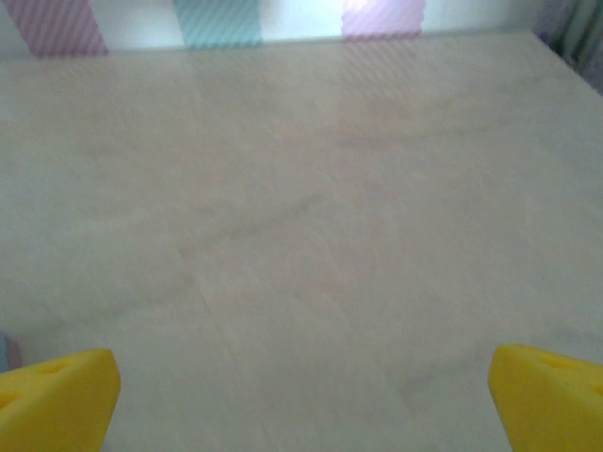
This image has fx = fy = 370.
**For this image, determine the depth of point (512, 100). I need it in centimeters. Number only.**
31.1

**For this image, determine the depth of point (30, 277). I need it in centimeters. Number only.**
20.9

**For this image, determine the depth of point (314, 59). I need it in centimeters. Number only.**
37.8

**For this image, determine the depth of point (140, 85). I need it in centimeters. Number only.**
35.8

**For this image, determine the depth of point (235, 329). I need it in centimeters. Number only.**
18.2

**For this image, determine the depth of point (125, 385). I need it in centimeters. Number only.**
16.6

